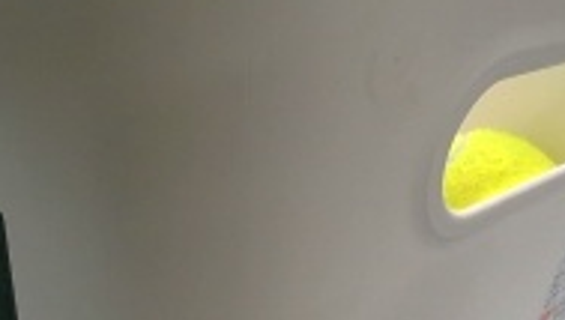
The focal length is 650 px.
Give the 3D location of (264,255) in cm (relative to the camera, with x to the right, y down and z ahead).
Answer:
(-0.3, 1.5, 9.8)

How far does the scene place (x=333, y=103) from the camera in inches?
3.61

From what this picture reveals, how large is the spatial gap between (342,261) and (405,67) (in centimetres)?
3.3

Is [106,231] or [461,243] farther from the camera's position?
[461,243]

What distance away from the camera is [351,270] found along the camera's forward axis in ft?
0.356

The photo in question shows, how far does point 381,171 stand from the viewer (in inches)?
4.05

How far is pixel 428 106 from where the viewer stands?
10.4 centimetres

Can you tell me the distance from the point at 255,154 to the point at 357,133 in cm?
1.6

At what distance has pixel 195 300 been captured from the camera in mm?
101

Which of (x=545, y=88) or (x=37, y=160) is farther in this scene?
(x=545, y=88)

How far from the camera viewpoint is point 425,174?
0.365ft

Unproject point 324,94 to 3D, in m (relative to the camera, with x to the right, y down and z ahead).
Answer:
(0.006, -0.009, 0.090)

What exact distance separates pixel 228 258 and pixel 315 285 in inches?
0.65

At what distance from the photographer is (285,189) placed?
94 mm

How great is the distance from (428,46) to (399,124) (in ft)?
0.040

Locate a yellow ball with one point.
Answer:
[491,165]

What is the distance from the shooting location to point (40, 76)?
0.103 metres

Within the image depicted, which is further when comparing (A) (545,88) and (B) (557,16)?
(A) (545,88)
